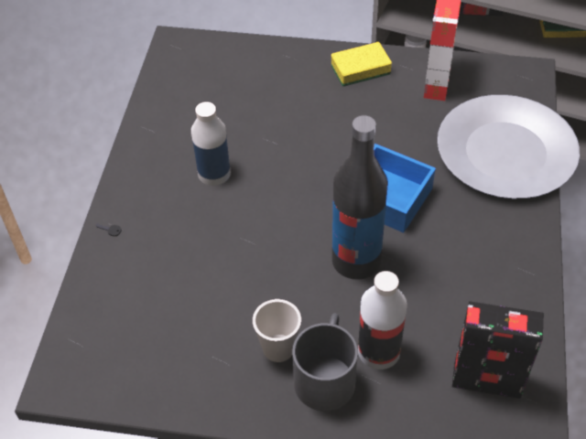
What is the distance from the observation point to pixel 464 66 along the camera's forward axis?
66.26 inches

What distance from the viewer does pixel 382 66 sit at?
1.649 metres

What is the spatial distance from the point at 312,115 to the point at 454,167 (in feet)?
0.896

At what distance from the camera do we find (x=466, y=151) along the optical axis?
5.077ft

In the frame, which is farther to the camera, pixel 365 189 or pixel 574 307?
pixel 574 307

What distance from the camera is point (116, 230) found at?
1460 mm

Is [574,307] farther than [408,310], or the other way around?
[574,307]

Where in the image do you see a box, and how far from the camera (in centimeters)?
(441, 48), 153.7 centimeters

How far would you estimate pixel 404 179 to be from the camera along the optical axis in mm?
1513

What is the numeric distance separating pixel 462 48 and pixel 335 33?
1.662 feet

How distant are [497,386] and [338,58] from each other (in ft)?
2.271

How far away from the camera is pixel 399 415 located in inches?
49.40

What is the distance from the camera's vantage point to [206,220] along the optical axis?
57.96 inches

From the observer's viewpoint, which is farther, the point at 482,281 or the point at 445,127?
the point at 445,127

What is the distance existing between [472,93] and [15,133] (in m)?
1.420

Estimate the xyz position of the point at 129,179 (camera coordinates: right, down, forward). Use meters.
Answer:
(-0.274, -0.067, 1.530)

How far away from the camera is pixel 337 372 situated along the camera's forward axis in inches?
50.91

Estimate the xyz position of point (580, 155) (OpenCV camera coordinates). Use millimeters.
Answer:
(766, -172, 2432)
